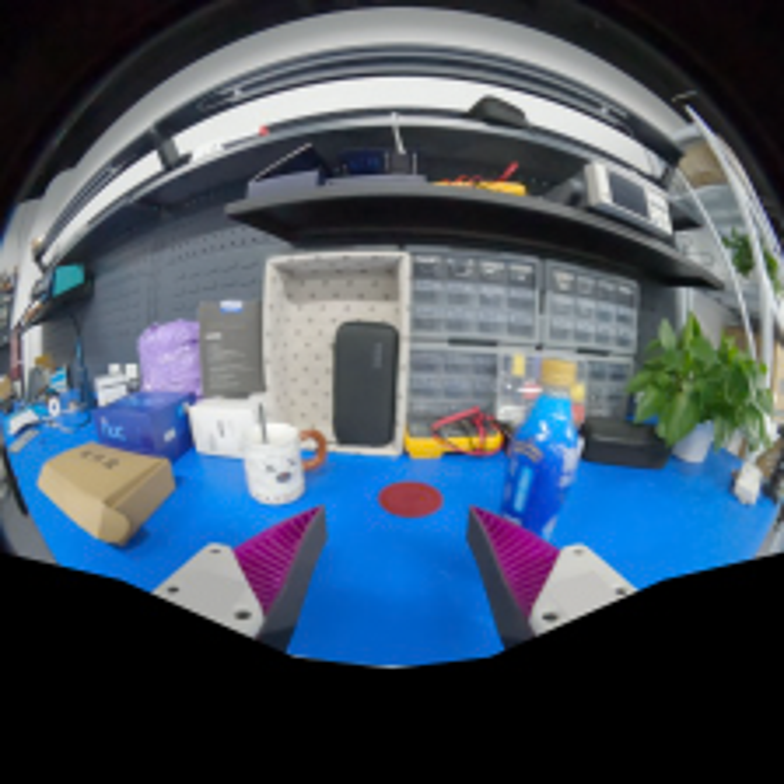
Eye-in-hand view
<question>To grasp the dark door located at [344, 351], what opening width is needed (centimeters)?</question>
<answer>Approximately 10.2 centimeters.</answer>
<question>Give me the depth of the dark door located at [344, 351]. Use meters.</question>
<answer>Approximately 0.500 meters.</answer>
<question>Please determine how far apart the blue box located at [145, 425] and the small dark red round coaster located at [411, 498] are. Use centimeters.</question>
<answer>Approximately 45.1 centimeters.</answer>
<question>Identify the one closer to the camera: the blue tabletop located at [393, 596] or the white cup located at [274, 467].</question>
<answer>The blue tabletop.</answer>
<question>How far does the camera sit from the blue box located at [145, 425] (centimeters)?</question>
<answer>Approximately 38.0 centimeters.</answer>
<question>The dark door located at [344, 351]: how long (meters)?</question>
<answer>Approximately 0.208 meters.</answer>
